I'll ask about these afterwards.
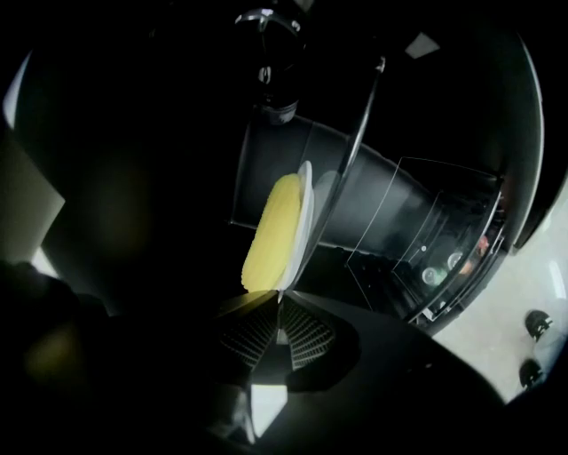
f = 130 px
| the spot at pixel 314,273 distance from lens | 28.0 centimeters |
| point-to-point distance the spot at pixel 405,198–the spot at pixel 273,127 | 42.9 centimeters |
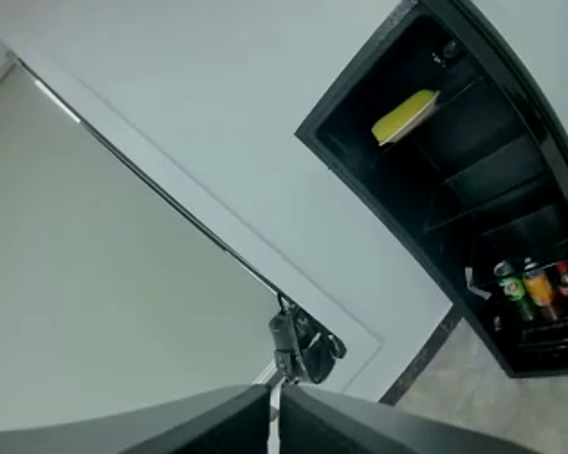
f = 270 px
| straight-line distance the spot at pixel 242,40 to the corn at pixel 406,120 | 71.5 centimeters |
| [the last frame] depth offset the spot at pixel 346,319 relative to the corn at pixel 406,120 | 46.2 centimeters |
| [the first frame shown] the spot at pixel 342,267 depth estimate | 32.3 centimeters |
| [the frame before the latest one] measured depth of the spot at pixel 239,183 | 30.5 centimeters |
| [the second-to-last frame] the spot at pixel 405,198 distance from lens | 33.3 centimeters |
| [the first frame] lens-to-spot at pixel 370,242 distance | 39.6 centimeters |
